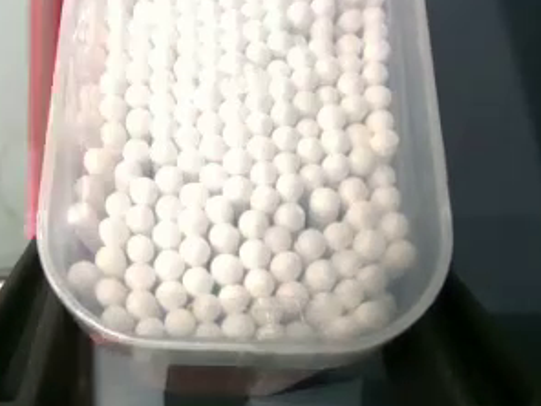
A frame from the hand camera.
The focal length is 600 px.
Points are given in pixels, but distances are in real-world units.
The spot at x=134, y=395 and the spot at x=318, y=405 sit about 4.9 cm from each other.
The spot at x=470, y=174 and the spot at x=529, y=224 sit about 2.0 cm from each other.
The spot at x=287, y=394 and the spot at x=121, y=370 sit about 4.6 cm from each other.
The camera sees the spot at x=287, y=394 at a depth of 15.6 cm.
